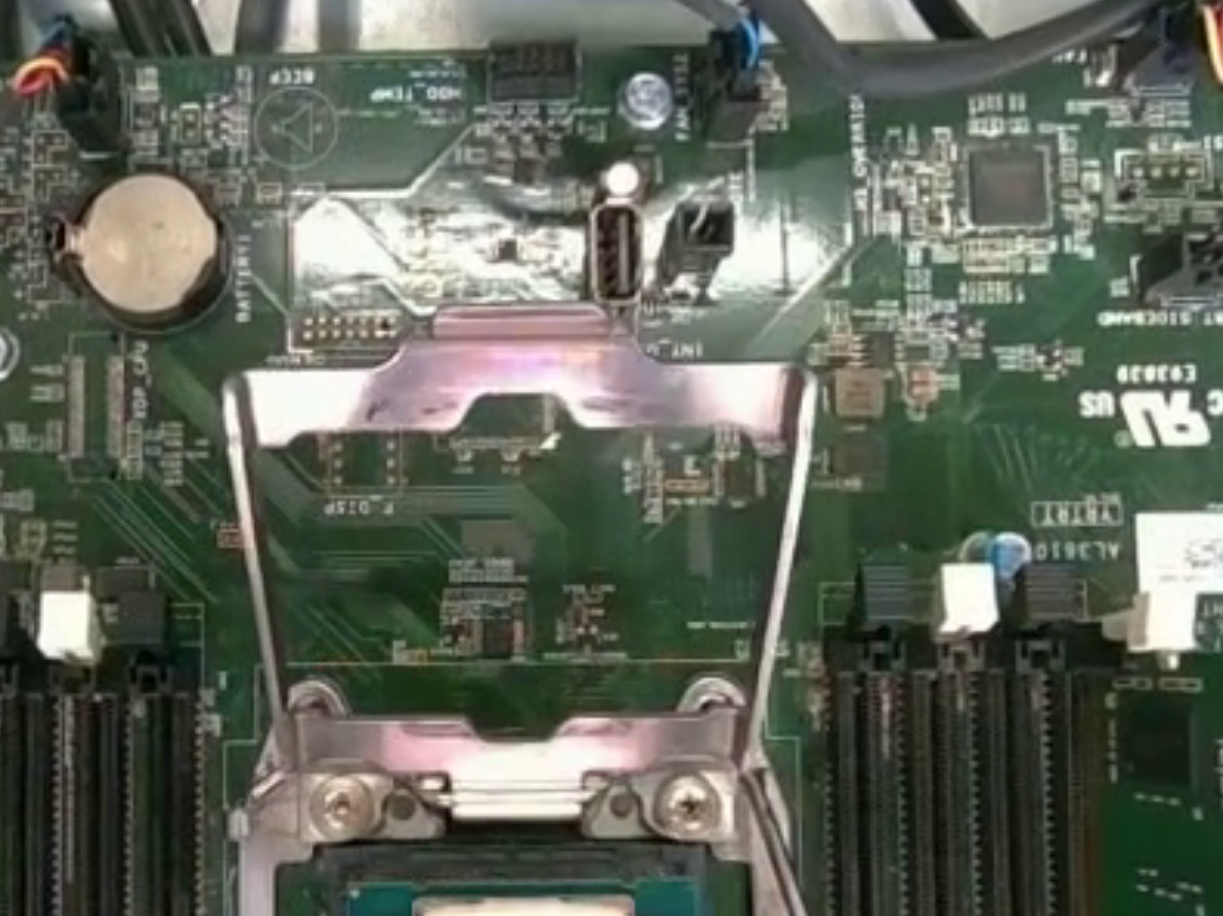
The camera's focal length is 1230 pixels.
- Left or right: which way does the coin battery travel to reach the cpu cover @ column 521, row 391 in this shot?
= right
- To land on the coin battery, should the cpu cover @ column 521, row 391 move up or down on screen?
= up
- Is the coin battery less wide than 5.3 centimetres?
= Yes.
